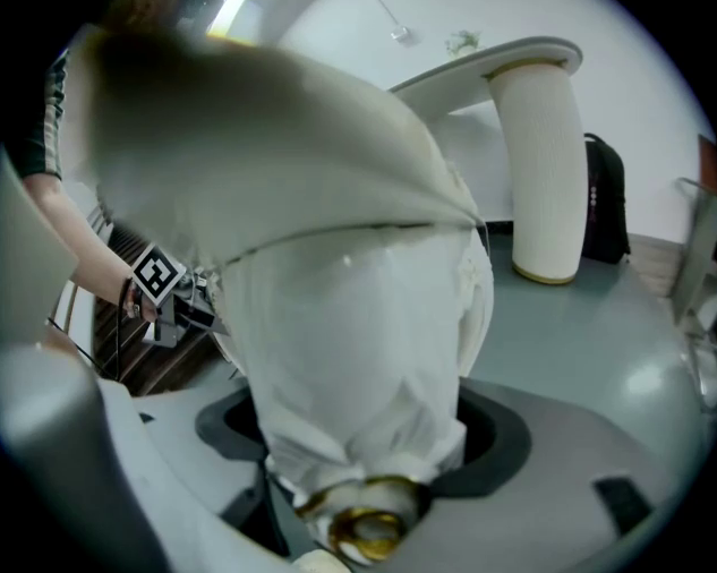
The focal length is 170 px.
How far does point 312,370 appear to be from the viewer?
65 mm

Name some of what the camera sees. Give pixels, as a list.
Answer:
- gold-coloured foot cap (364,524)
- round white pedestal table (540,154)
- white fabric-wrapped stool leg (368,382)

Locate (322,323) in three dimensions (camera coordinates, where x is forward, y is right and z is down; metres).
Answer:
(0.067, -0.015, 0.015)

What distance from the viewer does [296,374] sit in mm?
66

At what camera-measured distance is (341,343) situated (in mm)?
67

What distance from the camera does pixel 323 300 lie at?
6.8 centimetres

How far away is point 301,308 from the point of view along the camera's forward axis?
68mm

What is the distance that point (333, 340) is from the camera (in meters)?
0.07

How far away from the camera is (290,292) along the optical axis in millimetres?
69

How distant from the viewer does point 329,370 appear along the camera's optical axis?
0.07m

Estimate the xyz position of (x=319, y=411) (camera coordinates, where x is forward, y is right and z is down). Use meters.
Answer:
(0.063, -0.017, 0.054)
